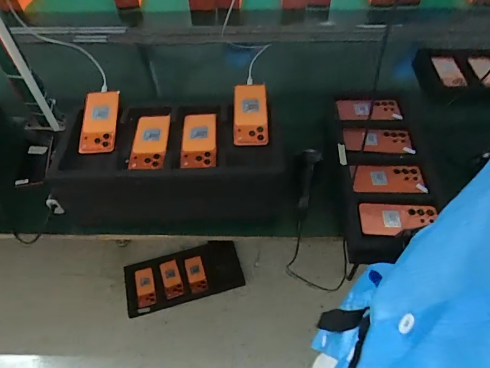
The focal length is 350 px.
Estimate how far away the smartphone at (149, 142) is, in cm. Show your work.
Edge pixels: (155, 116), (144, 169)
Actual size across the line of sight ≈ 12.2 cm
Size in pixels = √((155 - 144)² + (169 - 116)²) = 54 px
Distance from the camera = focal length × actual size / size in pixels = 350 × 12.2 / 54 = 79.1 cm
